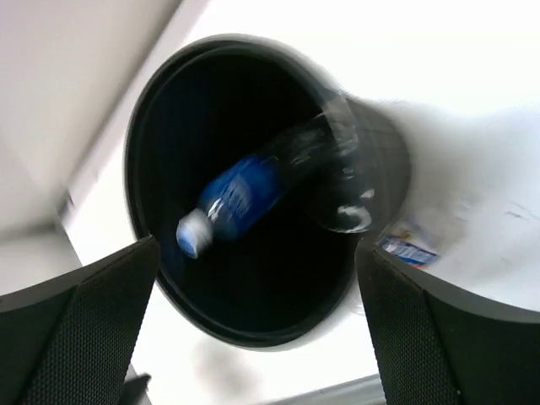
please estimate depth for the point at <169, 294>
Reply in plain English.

Around 31.1 centimetres.

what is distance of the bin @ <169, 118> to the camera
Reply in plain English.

The depth is 31.6 centimetres.

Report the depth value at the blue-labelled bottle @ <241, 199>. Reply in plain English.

Roughly 31.7 centimetres.

